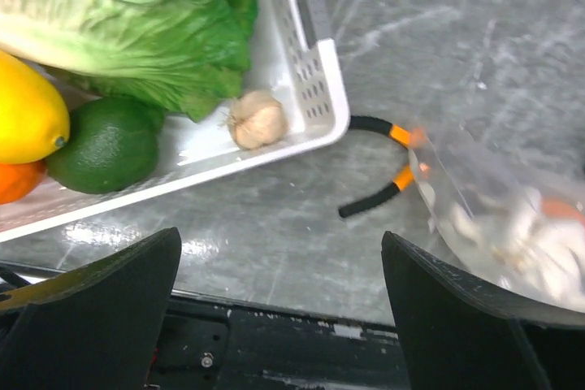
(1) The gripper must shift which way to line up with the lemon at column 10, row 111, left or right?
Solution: Left
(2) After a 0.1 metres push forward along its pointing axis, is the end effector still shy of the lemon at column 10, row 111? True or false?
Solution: False
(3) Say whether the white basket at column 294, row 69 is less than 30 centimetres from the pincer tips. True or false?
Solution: True
